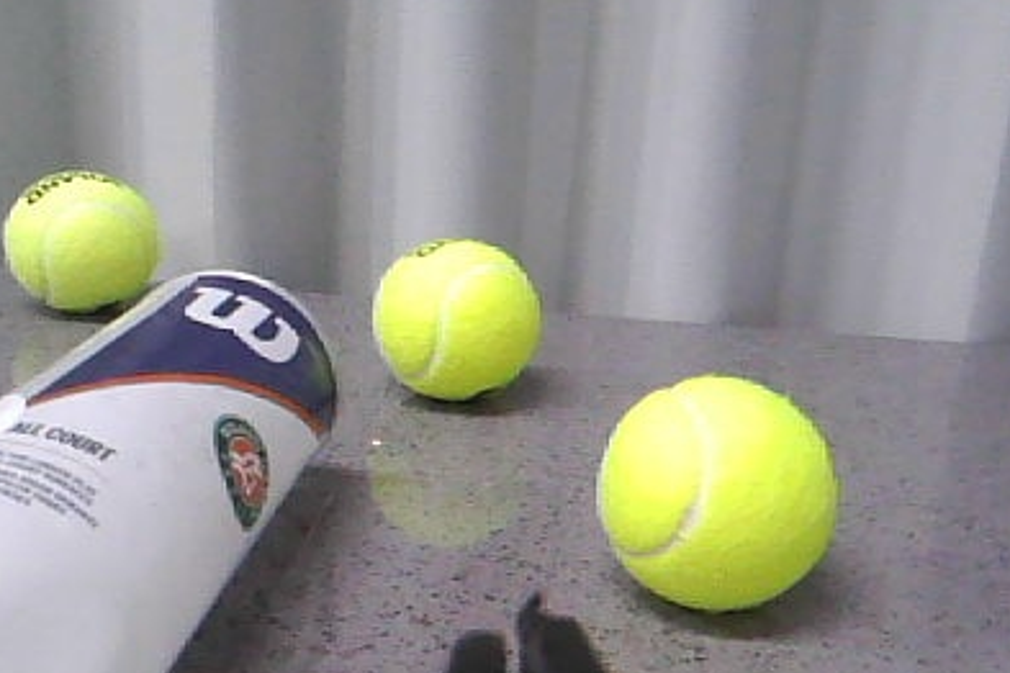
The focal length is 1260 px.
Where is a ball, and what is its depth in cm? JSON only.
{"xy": [715, 473], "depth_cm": 33.7}
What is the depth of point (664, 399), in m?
0.36
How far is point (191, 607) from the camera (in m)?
0.28
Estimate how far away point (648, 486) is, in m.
0.34
